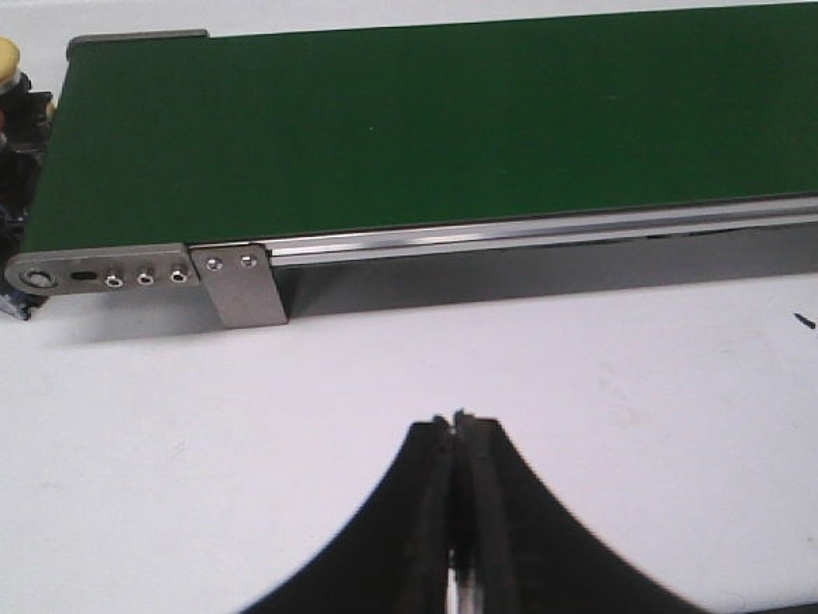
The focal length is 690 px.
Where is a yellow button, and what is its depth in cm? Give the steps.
Position in the image: (7, 52)
Opposite edges: (8, 40), (8, 79)
Apparent span = 79 - 40 = 39 px
Actual span ≈ 2.1 cm
Distance from the camera = focal length * actual span / apparent span = 690 * 2.1 / 39 = 37.2 cm
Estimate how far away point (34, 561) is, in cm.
30.6
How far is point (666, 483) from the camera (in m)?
0.335
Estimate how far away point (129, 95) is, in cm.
36.7
